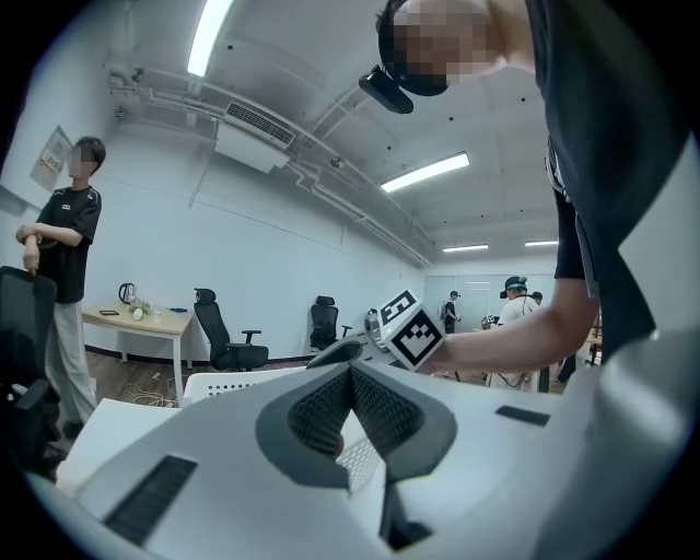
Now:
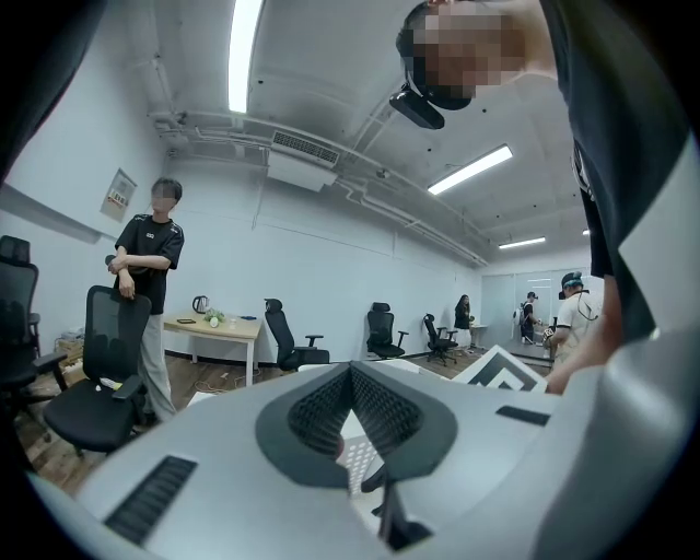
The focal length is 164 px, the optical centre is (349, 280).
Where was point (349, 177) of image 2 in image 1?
[302, 162]
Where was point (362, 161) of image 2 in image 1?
[319, 147]
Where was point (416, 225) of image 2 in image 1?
[365, 221]
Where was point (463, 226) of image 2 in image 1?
[411, 228]
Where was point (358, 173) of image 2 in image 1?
[312, 159]
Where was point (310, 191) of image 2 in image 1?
[258, 172]
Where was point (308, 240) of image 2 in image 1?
[251, 224]
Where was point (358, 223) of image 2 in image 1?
[306, 212]
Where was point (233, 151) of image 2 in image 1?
[184, 119]
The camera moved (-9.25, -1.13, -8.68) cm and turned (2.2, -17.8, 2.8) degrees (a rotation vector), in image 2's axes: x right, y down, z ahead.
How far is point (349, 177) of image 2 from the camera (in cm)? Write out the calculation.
In image 1: (302, 162)
Lens distortion: too large to triangulate
Depth by eye ≈ 240.0 cm
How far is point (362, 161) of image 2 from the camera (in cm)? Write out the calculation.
In image 1: (319, 147)
Lens distortion: too large to triangulate
Depth by eye ≈ 252.7 cm
